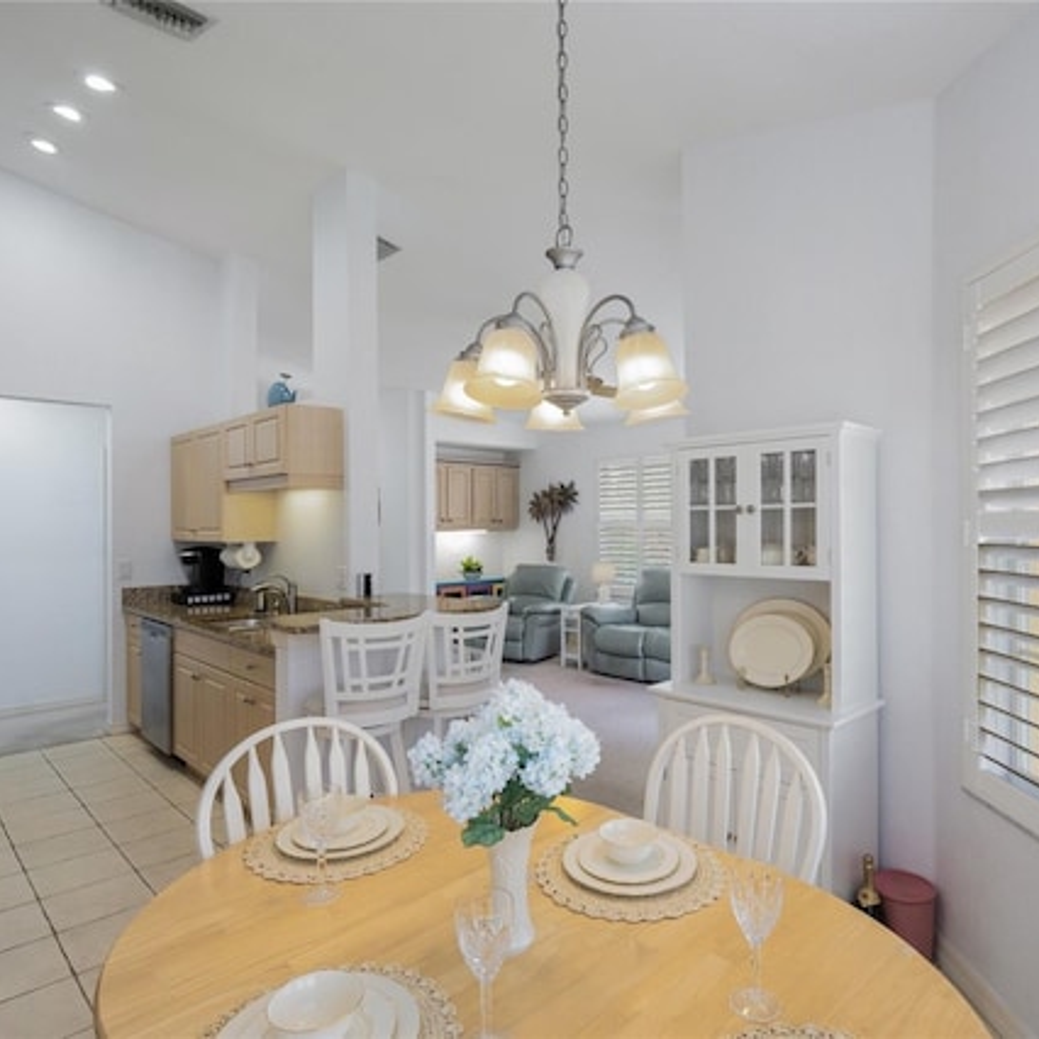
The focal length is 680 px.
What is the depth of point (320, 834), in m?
1.38
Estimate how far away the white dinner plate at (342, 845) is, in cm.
150.4
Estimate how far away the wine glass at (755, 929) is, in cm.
105.6
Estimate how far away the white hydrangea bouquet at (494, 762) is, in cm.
111.4
